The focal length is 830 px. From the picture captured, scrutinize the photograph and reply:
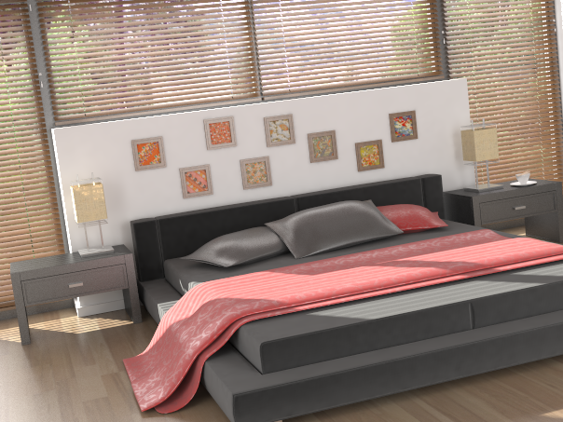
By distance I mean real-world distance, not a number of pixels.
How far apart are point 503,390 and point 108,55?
3457mm

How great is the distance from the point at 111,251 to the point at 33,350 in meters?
0.75

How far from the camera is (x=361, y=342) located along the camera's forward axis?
10.9 feet

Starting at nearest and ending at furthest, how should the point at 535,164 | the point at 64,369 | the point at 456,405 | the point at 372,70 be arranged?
the point at 456,405 → the point at 64,369 → the point at 372,70 → the point at 535,164

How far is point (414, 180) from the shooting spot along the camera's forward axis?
5.67m

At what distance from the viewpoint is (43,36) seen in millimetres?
5270

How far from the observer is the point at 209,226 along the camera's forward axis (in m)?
5.25

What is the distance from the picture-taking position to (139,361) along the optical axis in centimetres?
408

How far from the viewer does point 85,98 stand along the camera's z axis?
539cm

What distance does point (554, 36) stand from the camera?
6.45 m

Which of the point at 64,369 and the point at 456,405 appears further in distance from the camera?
the point at 64,369

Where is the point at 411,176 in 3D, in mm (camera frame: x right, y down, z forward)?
(918, -244, 5873)

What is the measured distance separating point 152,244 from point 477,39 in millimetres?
2945

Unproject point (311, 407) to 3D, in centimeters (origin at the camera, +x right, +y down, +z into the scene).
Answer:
(11, 74, 311)

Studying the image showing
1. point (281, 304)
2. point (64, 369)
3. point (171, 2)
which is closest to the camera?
point (281, 304)

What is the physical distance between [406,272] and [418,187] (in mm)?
1931

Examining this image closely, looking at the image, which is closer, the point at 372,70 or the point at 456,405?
the point at 456,405

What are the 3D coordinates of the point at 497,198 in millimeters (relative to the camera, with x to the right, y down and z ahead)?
(1448, -82, 5596)

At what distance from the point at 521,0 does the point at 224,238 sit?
3.22 metres

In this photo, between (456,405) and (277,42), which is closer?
(456,405)

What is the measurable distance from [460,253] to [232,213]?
1.68 m

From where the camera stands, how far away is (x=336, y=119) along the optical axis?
18.6 ft

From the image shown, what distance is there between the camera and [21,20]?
5.23 m
